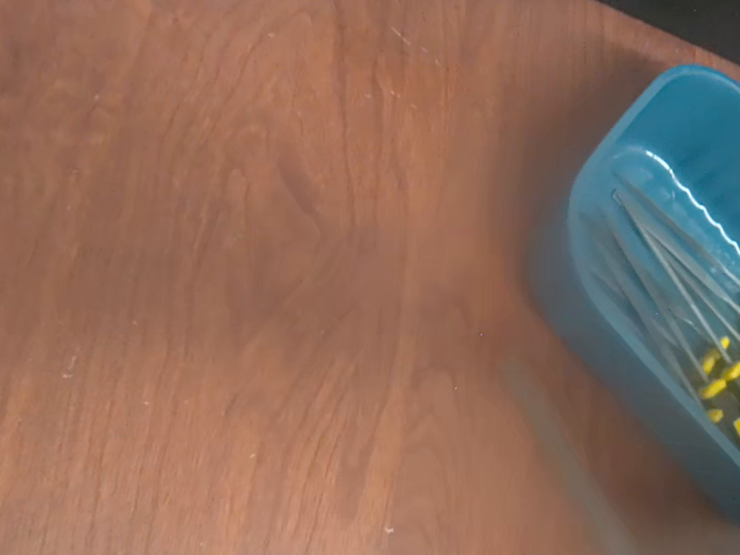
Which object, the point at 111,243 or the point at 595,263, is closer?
the point at 111,243

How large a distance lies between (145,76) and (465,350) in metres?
0.202

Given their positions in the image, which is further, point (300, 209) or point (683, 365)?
point (683, 365)

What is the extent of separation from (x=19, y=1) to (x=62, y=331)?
0.148 m

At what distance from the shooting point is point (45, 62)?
288mm

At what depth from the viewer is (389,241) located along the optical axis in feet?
0.992

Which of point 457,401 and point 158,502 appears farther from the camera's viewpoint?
point 457,401

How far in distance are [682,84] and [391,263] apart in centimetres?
18.7

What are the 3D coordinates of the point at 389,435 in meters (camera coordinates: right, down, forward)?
(0.011, 0.074, 0.277)

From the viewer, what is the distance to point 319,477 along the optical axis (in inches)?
10.49

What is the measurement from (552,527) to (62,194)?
11.00 inches

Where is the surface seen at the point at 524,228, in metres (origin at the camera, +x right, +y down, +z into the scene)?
(0.091, -0.026, 0.322)

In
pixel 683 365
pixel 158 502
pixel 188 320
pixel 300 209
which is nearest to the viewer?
pixel 158 502

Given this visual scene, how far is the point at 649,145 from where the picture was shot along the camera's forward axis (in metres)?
0.347

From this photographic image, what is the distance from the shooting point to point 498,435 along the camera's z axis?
28.9 cm

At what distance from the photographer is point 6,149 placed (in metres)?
0.275

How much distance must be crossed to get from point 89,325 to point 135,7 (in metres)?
0.150

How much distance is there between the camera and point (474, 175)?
322mm

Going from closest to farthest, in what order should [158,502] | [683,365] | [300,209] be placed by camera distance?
[158,502], [300,209], [683,365]

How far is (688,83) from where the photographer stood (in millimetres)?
301

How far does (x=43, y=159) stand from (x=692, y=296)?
357mm

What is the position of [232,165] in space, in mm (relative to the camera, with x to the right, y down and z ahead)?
(-65, -51, 295)

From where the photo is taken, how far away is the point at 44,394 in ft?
0.832
